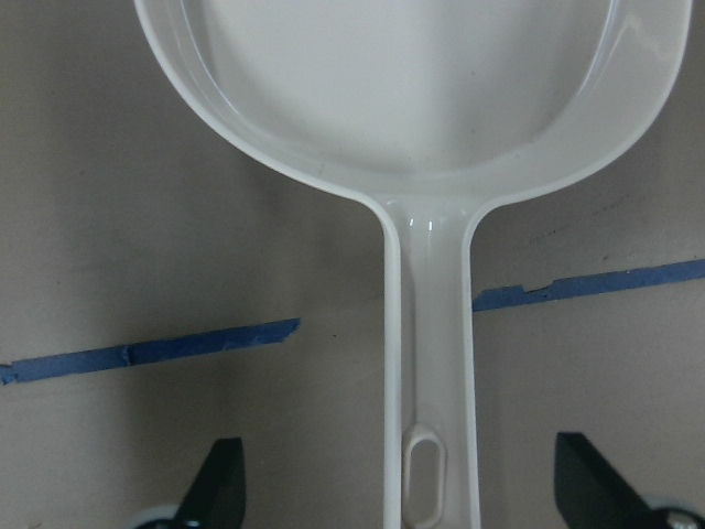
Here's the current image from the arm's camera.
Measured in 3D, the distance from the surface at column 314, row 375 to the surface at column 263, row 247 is 2.6 inches.
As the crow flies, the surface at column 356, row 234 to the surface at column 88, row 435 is 6.1 inches.
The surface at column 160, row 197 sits 9.0 inches from the camera.
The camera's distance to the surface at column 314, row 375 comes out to 9.6 inches.
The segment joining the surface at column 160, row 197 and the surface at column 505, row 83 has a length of 6.6 inches.
